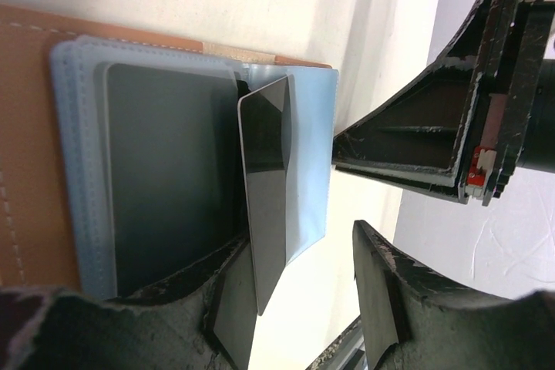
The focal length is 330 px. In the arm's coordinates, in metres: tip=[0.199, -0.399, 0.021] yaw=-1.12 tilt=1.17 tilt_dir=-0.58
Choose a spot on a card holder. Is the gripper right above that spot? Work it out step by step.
Card holder: pixel (17, 155)
Spot straight below the gripper: (285, 222)
Offset right in the image ≈ -0.087 m
Offset up in the image ≈ 0.056 m
Image right, in the arm's axes = (cos(yaw), sin(yaw)) = (cos(-1.12), sin(-1.12)) = (0.436, -0.900)
Image up, in the arm's axes = (-sin(yaw), cos(yaw)) = (0.900, 0.436)
Move = offset right × image right + offset up × image up = -0.087 × (0.436, -0.900) + 0.056 × (0.900, 0.436) = (0.012, 0.103) m
New position = tip + move = (0.199, -0.399) + (0.012, 0.103) = (0.211, -0.296) m
Length of the move = √(0.012² + 0.103²) = 0.104 m
Lined up (within 0.02 m)? 0.104 ≥ 0.02, so no
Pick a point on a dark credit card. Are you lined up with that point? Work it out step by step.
Dark credit card: pixel (264, 193)
Spot straight below the gripper: (285, 222)
Offset right in the image ≈ -0.020 m
Offset up in the image ≈ 0.023 m
Image right, in the arm's axes = (cos(yaw), sin(yaw)) = (cos(-1.12), sin(-1.12)) = (0.436, -0.900)
Image up, in the arm's axes = (-sin(yaw), cos(yaw)) = (0.900, 0.436)
Move = offset right × image right + offset up × image up = -0.020 × (0.436, -0.900) + 0.023 × (0.900, 0.436) = (0.012, 0.028) m
New position = tip + move = (0.199, -0.399) + (0.012, 0.028) = (0.211, -0.371) m
Length of the move = √(0.012² + 0.028²) = 0.030 m
Lined up (within 0.02 m)? 0.030 ≥ 0.02, so no
